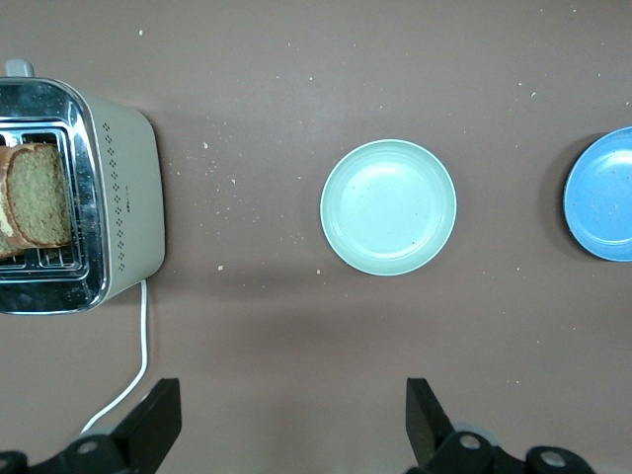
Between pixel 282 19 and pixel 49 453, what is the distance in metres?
0.79

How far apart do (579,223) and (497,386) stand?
0.948ft

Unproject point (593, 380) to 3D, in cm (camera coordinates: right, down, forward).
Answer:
(45.3, 23.0, 62.5)

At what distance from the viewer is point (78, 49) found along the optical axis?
53.8 centimetres

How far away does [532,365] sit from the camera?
0.62 metres

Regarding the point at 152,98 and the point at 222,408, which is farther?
the point at 222,408

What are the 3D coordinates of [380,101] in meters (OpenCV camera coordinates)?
(0.089, -0.202, 0.551)

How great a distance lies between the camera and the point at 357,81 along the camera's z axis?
0.55 meters

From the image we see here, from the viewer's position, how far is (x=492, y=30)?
0.54 meters

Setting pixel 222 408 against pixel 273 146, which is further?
pixel 222 408

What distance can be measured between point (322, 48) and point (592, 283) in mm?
549

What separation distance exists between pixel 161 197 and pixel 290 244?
0.20 m

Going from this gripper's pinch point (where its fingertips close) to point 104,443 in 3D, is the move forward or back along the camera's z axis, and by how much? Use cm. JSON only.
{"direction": "back", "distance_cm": 5.9}

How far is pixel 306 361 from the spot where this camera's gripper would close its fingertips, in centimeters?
47.3

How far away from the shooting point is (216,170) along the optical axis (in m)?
0.57

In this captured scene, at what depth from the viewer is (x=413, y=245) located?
58.2cm

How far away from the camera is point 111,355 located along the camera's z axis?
61.3 centimetres

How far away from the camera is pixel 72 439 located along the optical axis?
637 millimetres

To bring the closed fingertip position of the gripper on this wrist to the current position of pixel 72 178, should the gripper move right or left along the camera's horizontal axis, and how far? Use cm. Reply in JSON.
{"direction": "left", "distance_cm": 24.3}

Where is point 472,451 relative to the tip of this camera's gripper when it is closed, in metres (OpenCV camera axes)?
(0.050, -0.007, -0.065)

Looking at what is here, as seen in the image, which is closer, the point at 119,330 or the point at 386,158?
the point at 386,158

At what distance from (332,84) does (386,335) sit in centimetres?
39.1

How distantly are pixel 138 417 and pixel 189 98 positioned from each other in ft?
1.71

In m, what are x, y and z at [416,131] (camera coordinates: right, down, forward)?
(0.142, -0.160, 0.559)

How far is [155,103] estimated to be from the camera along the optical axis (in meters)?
0.55
